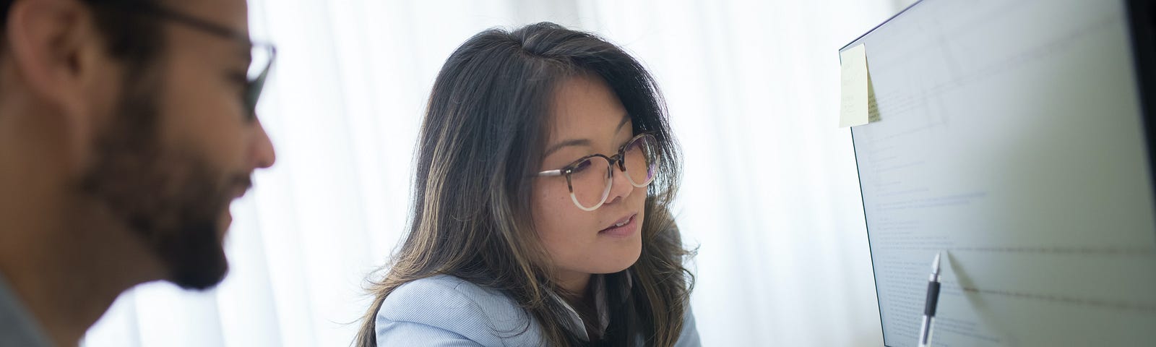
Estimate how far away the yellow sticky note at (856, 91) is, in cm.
88.9
